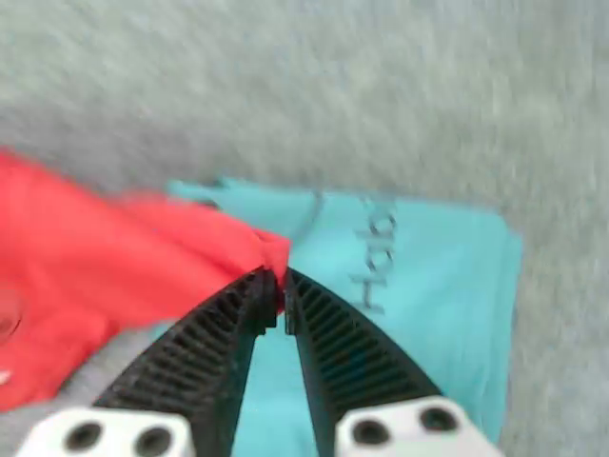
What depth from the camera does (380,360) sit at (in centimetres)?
9.4

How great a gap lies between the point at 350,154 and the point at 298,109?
35 mm

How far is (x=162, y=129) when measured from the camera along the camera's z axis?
0.204 metres

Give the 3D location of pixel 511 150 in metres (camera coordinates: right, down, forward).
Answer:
(0.113, -0.039, 0.231)

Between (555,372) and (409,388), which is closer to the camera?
(409,388)

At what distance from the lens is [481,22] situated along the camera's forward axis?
22.4 centimetres

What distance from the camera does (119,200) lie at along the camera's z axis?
20.3 cm

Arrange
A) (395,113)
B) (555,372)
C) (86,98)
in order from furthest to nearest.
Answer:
(555,372)
(395,113)
(86,98)

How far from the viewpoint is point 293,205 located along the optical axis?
196 mm

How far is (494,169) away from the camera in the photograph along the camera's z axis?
9.08 inches

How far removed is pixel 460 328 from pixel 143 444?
0.171 m

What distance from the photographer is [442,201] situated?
22.7 centimetres

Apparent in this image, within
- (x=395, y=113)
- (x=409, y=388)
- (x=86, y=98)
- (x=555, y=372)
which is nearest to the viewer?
(x=409, y=388)

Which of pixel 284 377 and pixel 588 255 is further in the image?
pixel 588 255

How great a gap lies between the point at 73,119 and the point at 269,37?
99mm

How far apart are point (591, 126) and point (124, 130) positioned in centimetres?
24.4

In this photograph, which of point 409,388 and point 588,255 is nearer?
point 409,388

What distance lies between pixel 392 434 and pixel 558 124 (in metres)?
0.222

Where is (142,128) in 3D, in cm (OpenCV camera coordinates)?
(-7.3, -4.5, 20.2)

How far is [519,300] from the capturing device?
0.779 ft

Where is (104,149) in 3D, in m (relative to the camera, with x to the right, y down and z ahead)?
(-0.090, -0.034, 0.201)

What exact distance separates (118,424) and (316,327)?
51 mm

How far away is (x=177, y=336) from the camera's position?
99 millimetres
